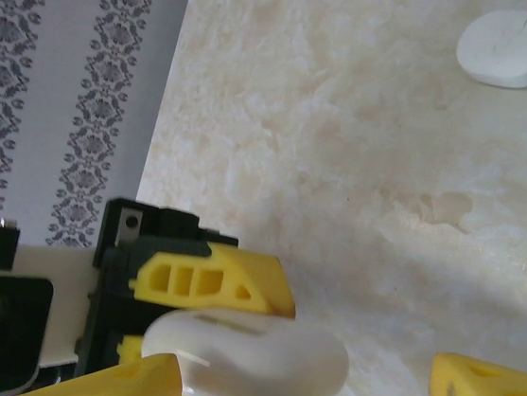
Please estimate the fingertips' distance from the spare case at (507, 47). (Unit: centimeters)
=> 23.4 cm
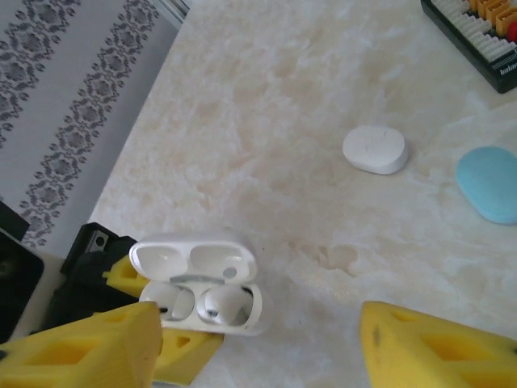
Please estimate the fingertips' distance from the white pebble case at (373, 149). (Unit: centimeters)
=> 23.6 cm
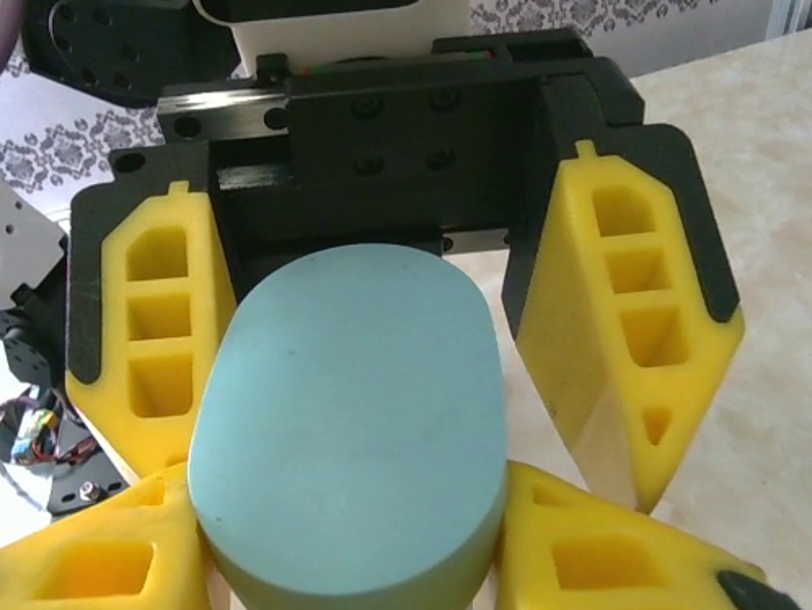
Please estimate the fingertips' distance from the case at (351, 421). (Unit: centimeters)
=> 2.2 cm
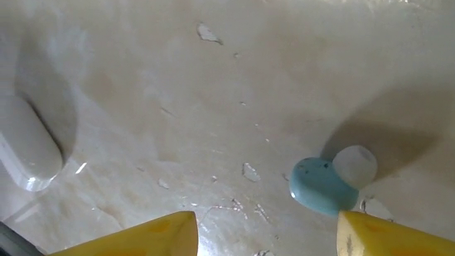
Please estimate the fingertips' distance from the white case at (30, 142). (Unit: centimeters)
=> 17.1 cm
